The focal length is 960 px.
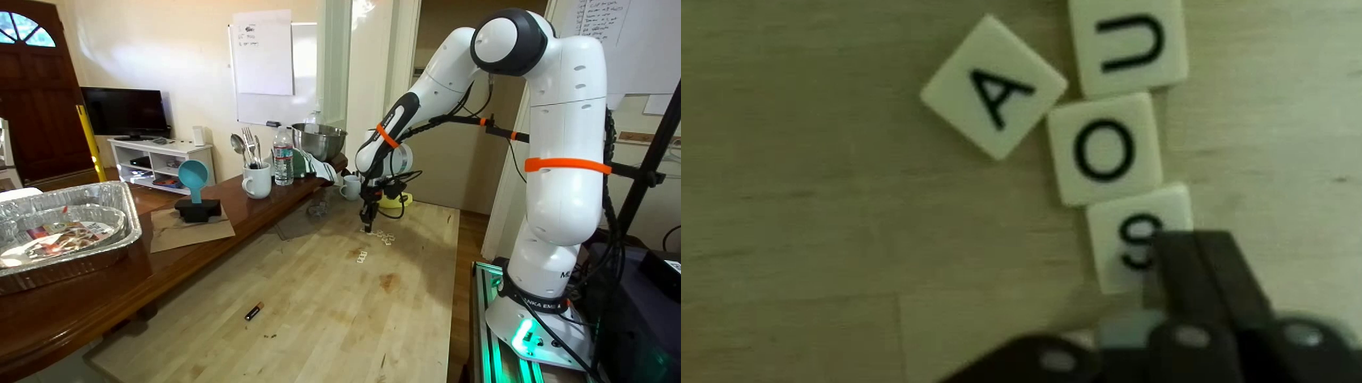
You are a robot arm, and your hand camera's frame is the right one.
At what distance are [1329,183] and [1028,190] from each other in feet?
0.185

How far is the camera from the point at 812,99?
0.544ft

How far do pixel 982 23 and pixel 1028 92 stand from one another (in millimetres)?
14

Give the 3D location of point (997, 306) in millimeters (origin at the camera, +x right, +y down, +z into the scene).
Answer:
(-4, 22, 182)

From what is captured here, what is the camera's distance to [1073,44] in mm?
165

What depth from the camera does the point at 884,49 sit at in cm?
16.4

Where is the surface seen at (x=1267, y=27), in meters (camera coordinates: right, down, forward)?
(0.043, -0.029, 0.169)

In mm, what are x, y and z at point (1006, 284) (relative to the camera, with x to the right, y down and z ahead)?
(-3, 18, 180)

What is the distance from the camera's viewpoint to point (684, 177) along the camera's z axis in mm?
168

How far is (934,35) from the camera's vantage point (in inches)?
6.46

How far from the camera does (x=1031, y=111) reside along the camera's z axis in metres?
0.166

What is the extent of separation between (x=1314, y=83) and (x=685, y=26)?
0.110 meters

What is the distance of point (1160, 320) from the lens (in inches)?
5.37

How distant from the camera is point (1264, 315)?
0.136 metres

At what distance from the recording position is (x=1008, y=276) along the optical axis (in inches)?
7.07

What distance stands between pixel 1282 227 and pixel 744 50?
103 mm
